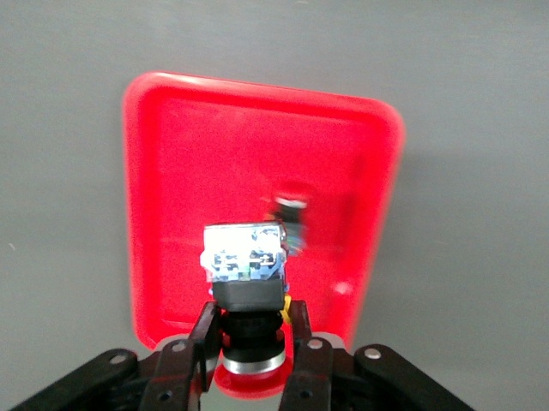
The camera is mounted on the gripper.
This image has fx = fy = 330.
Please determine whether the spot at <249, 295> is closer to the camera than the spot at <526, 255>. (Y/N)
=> Y
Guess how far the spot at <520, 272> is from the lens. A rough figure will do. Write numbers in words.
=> Four hundred seventeen millimetres
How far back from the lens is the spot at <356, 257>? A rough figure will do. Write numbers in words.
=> Three hundred eighty-seven millimetres
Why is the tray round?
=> It isn't; it's rectangular with rounded corners.
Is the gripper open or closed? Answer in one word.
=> Closed
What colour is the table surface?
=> The table surface is grey.
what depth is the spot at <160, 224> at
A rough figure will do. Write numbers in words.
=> Three hundred seventy-nine millimetres
